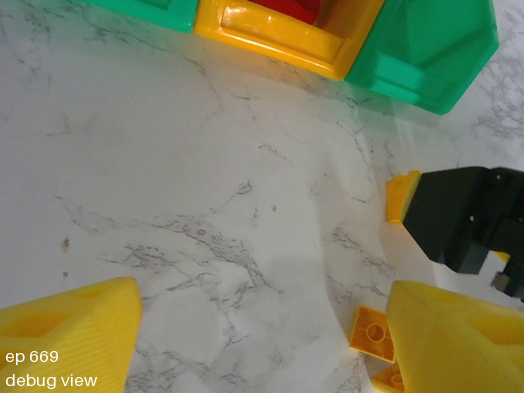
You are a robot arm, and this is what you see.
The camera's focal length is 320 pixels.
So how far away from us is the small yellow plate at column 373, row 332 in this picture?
23.4cm
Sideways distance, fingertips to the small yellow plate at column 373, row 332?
right: 8.0cm
